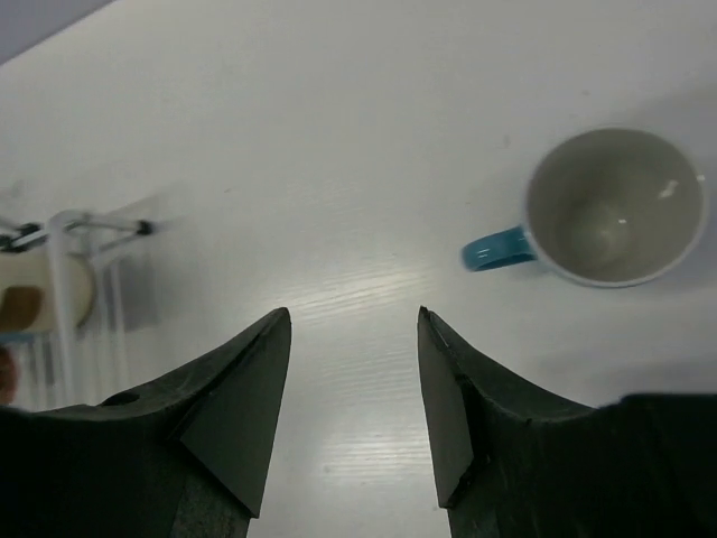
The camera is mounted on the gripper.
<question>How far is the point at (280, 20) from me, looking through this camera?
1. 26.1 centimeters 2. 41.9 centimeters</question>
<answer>2</answer>
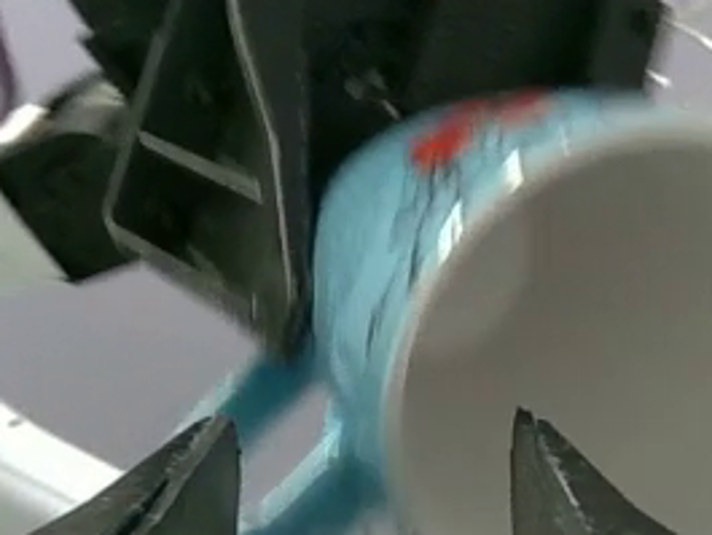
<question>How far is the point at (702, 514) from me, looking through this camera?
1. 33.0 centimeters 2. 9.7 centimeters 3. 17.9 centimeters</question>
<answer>3</answer>
